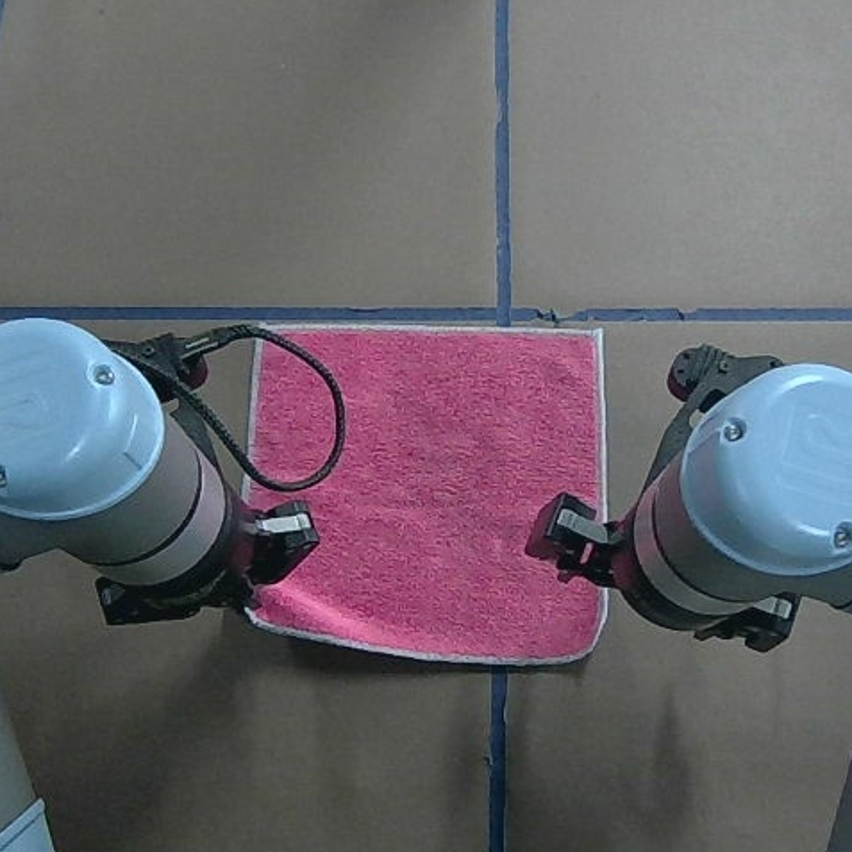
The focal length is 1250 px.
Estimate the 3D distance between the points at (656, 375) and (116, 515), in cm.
46.0
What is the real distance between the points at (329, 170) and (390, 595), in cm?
33.5
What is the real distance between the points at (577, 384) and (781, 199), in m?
0.218
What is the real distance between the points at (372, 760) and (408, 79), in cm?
51.9
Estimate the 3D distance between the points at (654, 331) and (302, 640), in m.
0.327
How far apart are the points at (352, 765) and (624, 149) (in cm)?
49.3
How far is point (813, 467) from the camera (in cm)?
44.7
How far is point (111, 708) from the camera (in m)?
0.795
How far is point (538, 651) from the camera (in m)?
0.807
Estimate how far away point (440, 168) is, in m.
0.938
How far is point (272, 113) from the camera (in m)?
0.953
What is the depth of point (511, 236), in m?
0.922
